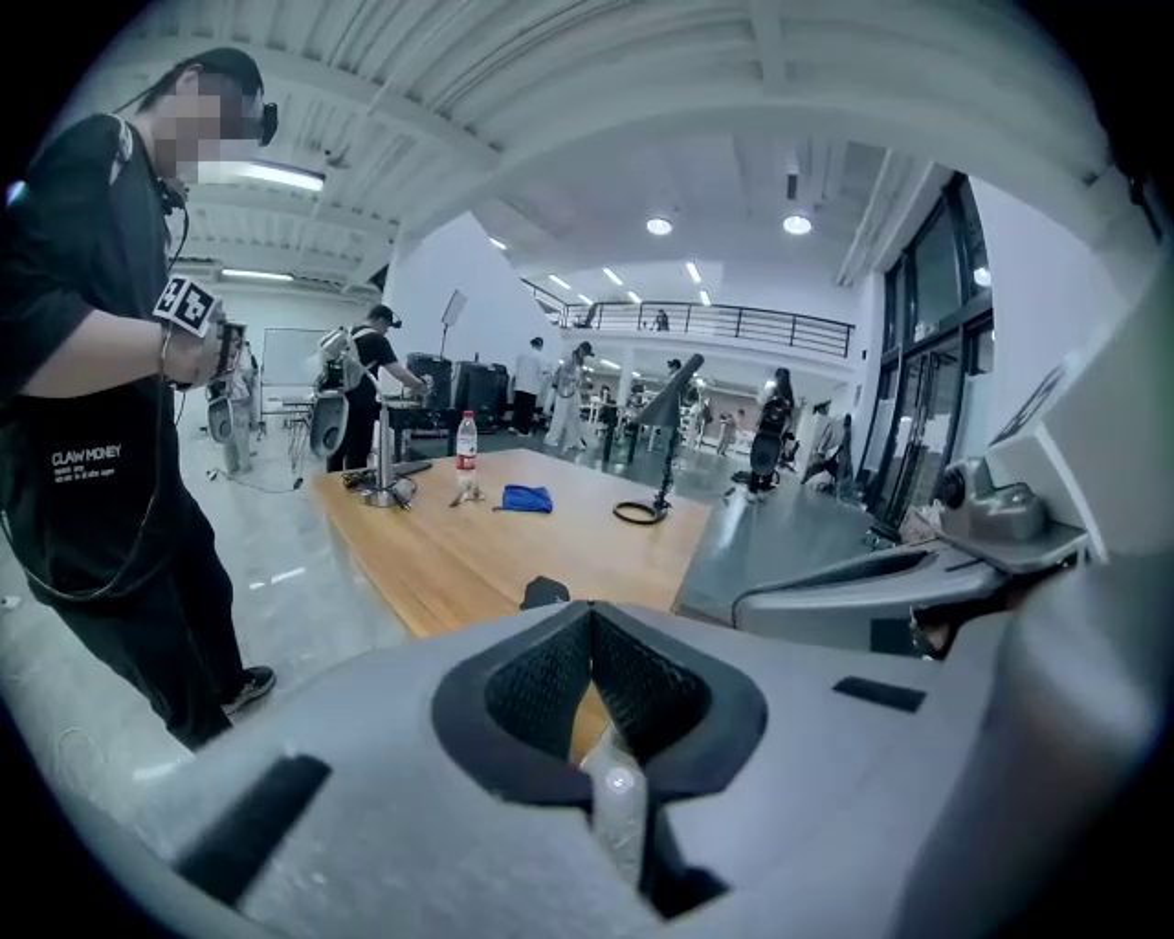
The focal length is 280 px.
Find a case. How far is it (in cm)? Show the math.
Position in the image: (543, 593)
Edge pixels: (523, 595), (566, 586)
Size in the image = √((566 − 523)² + (595 − 586)²) = 44 px
Real size ≈ 6.4 cm
Distance = focal length × real size / size in the image = 280 × 6.4 / 44 = 40.7 cm
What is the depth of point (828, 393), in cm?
477.4
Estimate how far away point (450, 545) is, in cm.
52.9
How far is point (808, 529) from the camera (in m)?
2.525
